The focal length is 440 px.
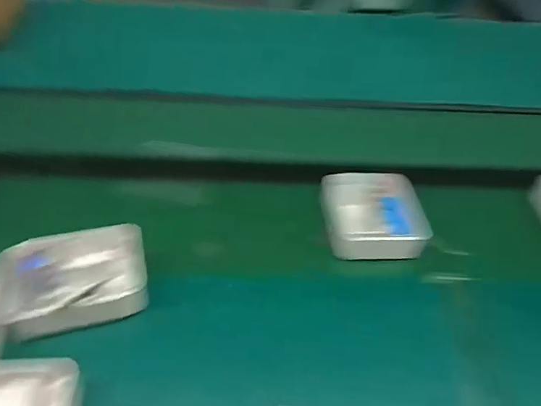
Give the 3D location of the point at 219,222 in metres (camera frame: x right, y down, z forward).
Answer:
(-0.079, 0.030, 0.673)

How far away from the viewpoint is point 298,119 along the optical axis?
0.943 m

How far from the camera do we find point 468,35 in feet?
4.282

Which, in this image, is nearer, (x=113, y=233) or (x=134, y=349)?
(x=113, y=233)

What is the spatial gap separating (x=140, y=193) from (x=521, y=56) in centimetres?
111.2

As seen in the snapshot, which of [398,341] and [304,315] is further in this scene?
[304,315]

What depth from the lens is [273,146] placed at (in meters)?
0.953

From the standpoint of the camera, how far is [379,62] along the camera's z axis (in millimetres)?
1476

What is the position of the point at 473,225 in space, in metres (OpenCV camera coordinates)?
(0.345, 0.038, 0.755)

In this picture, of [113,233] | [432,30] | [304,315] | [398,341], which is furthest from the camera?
[432,30]

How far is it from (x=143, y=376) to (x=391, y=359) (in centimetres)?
33.7

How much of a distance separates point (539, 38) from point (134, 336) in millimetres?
1224

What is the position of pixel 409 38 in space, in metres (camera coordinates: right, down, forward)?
(0.440, -0.523, 1.404)

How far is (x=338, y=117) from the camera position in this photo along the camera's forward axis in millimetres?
934

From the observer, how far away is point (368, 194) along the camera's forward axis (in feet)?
2.007

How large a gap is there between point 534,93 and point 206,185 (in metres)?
1.004

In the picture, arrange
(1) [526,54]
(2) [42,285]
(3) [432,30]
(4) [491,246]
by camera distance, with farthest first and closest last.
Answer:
1. (3) [432,30]
2. (1) [526,54]
3. (4) [491,246]
4. (2) [42,285]

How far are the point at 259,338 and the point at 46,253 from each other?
1.071 feet

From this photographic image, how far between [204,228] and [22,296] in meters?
0.281

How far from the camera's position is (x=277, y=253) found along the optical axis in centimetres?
67.5

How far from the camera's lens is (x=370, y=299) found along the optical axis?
62.8cm

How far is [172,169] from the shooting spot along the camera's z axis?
0.654m
